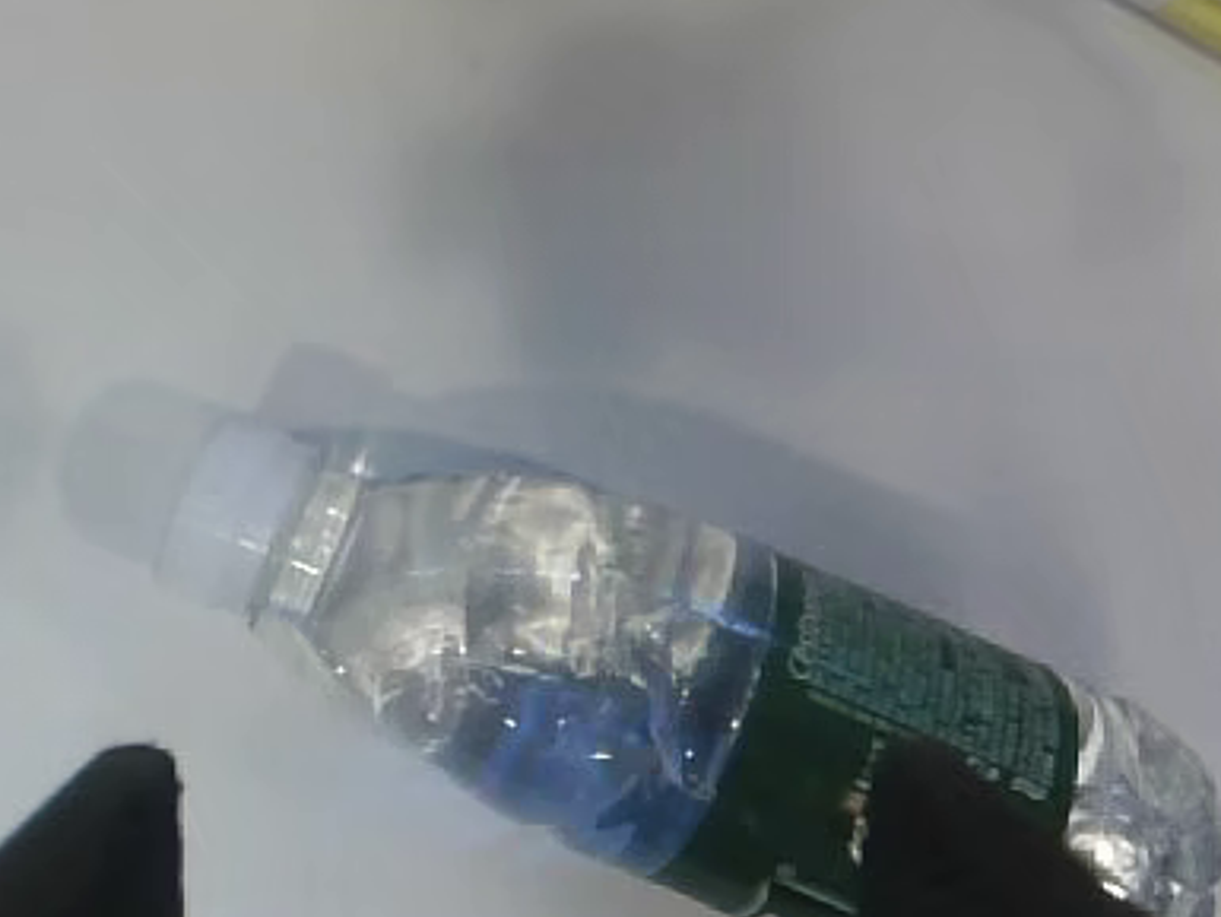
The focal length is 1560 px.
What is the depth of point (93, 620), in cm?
28.9
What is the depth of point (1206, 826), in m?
0.255
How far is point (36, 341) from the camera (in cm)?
29.3
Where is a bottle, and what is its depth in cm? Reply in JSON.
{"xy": [645, 683], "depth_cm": 24.6}
